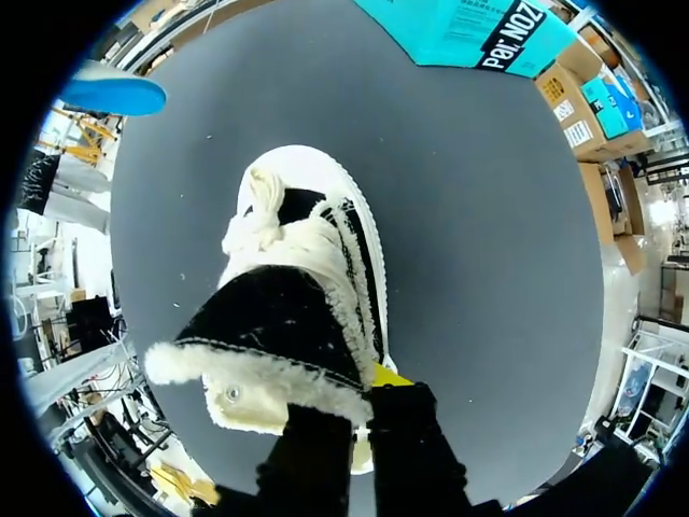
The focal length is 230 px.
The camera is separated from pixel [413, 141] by 0.177 m.
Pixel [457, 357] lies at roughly 0.187 m from the camera.
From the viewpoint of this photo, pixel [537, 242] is 0.183 m away.
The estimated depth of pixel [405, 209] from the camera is 0.180 m.
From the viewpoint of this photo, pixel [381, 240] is 0.180 m away.
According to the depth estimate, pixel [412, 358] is 0.186 m from the camera.
